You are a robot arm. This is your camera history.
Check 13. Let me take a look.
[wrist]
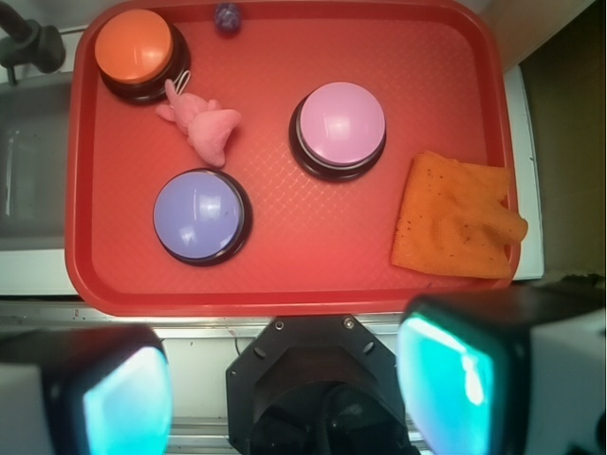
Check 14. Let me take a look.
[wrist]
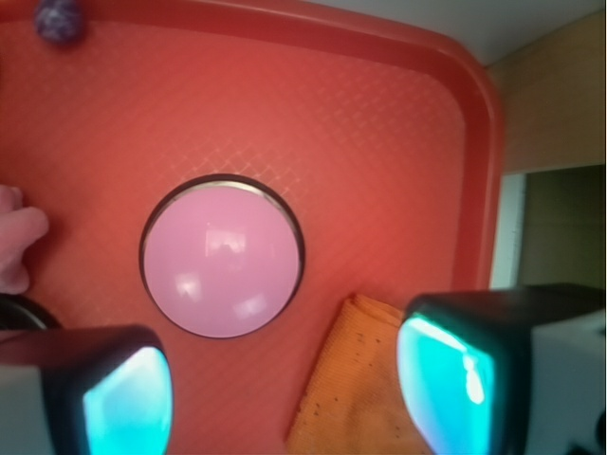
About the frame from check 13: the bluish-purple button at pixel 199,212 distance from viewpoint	259 mm
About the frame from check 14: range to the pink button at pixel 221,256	147 mm
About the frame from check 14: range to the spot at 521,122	179 mm
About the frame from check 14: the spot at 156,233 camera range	143 mm
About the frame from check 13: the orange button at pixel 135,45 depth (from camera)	264 mm
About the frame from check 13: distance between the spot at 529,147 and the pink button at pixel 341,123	208 mm
